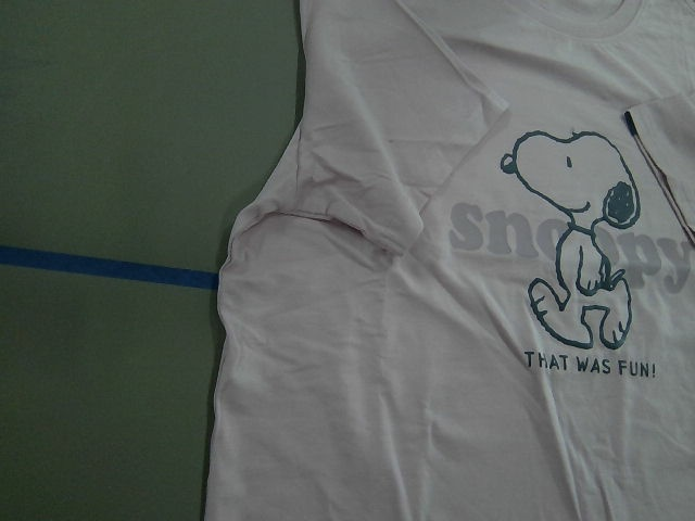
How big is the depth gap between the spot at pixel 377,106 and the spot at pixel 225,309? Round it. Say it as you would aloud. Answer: Six centimetres
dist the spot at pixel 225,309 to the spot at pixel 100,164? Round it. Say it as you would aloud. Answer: Eleven centimetres
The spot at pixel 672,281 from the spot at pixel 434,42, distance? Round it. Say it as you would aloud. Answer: Twenty-six centimetres
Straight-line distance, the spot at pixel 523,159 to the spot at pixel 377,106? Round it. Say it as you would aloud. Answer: Twelve centimetres
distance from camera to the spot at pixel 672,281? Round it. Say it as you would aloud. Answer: Thirty-eight centimetres
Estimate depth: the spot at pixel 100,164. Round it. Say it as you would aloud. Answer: Twenty-nine centimetres
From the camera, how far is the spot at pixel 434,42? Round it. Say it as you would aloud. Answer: Thirty-eight centimetres
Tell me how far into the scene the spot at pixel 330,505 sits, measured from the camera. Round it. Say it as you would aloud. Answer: Twenty-eight centimetres
